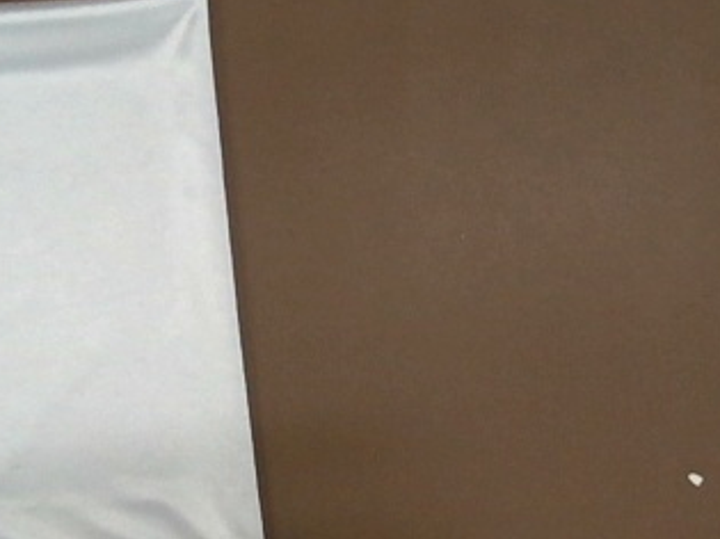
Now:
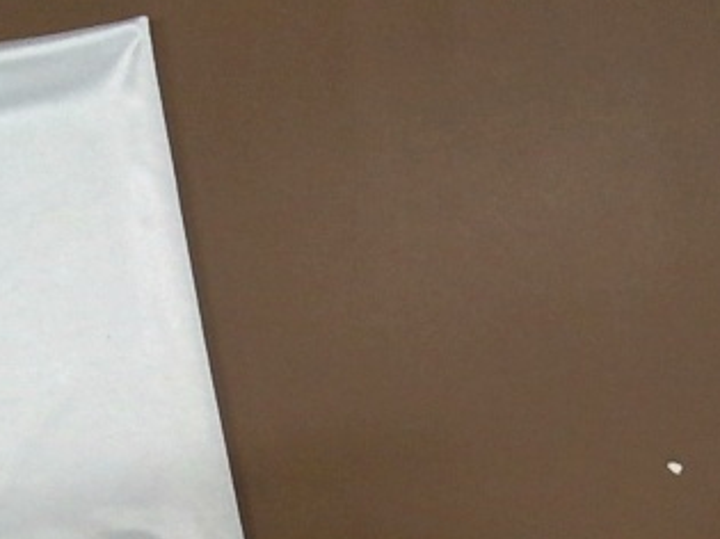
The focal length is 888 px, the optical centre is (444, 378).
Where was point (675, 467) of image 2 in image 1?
[695, 478]
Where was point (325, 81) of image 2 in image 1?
[379, 65]
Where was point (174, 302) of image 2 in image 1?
[210, 275]
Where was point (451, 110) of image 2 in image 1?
[503, 105]
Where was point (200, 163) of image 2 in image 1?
[247, 137]
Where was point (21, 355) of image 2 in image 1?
[52, 316]
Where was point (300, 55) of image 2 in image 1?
[356, 38]
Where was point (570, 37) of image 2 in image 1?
[627, 41]
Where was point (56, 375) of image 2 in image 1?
[85, 339]
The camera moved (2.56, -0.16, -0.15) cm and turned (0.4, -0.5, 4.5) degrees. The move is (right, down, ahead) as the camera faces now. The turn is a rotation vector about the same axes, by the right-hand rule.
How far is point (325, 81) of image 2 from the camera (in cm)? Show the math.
In image 1: (379, 65)
Lens distortion: small
Without the rotation = (379, 65) rotated by (-0.4, 0.5, -4.5) degrees = (363, 78)
Disparity in x = 363 - 325 = 38 px
Pixels from centre = 363 - 444 = -81 px
Depth = (focal length * move right - pixels from centre * move ahead) / disparity = (888 * 2.56 - (-81) * (-0.15)) / 38 = (2273.28 - 12.15) / 38 = 2261.13 / 38 = 59.5 cm
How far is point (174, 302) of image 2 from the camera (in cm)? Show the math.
In image 1: (210, 275)
Lens distortion: small
Without the rotation = (210, 275) rotated by (-0.4, 0.5, -4.5) degrees = (211, 300)
Disparity in x = 211 - 174 = 37 px
Pixels from centre = 211 - 444 = -233 px
Depth = (focal length * move right - pixels from centre * move ahead) / disparity = (888 * 2.56 - (-233) * (-0.15)) / 37 = (2273.28 - 34.95) / 37 = 2238.33 / 37 = 60.5 cm
